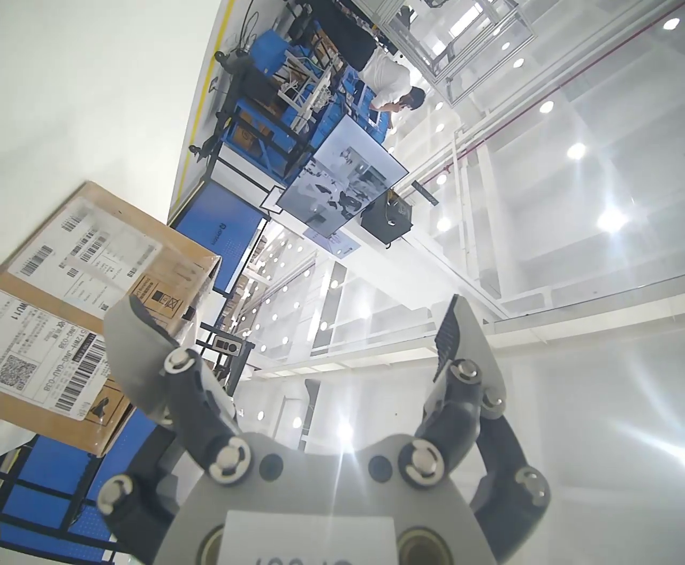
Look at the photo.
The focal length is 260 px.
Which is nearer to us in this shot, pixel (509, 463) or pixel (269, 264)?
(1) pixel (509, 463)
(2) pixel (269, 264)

1

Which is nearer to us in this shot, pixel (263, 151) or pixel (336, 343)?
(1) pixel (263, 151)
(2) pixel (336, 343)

1

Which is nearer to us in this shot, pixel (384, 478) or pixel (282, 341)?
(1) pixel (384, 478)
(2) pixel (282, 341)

1

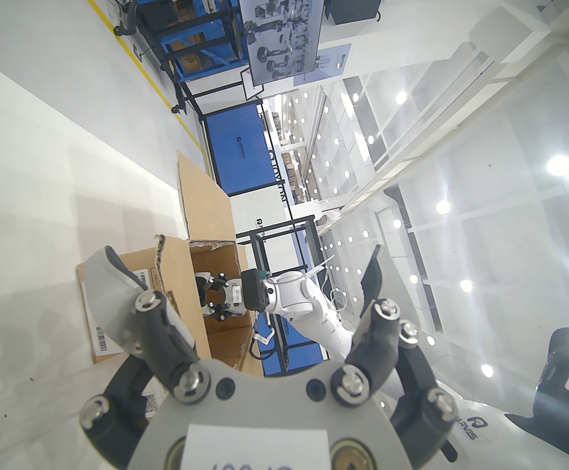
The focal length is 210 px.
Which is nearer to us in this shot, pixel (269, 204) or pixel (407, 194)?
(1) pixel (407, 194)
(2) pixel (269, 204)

2

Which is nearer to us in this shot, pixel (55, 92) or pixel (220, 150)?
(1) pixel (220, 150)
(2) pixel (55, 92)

2

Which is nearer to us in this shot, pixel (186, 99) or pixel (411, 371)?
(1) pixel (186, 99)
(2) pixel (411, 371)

2

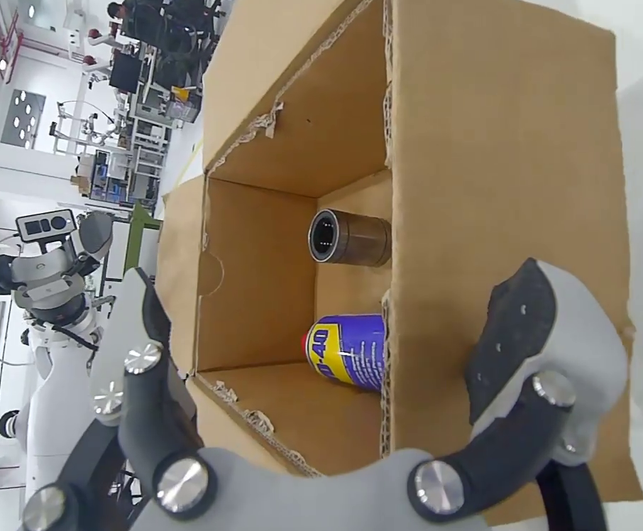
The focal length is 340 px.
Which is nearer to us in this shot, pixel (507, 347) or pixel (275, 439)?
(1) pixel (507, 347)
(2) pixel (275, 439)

1

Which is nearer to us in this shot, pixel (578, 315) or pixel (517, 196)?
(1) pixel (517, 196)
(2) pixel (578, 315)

2

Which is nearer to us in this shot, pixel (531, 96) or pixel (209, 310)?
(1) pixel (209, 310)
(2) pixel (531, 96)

2

